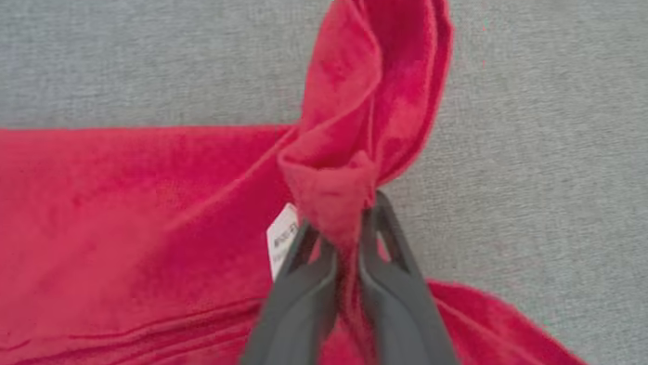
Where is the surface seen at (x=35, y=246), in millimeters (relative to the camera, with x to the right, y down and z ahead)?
(-102, 23, 167)

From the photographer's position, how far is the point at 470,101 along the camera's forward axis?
196mm

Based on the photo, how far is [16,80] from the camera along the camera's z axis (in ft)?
0.608

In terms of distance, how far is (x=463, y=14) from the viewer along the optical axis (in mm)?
207

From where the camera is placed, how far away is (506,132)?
19.3cm

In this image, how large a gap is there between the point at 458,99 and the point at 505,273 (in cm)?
7.7

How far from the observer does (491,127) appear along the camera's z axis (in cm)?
19.3

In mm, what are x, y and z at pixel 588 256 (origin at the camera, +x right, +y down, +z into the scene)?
(113, 32, 183)

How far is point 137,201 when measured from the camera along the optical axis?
174 millimetres

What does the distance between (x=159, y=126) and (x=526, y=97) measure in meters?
0.157

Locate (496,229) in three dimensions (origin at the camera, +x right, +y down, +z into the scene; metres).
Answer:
(0.072, 0.020, 0.183)

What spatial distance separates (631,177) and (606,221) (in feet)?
0.085

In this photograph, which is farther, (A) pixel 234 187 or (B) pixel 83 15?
(B) pixel 83 15

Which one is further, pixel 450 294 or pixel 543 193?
pixel 543 193

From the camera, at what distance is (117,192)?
17.4 cm

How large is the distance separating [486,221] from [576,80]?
0.277 ft

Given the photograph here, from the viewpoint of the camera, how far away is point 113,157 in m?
0.177

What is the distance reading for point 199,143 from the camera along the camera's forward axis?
0.594 ft

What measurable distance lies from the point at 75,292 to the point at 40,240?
2.3cm
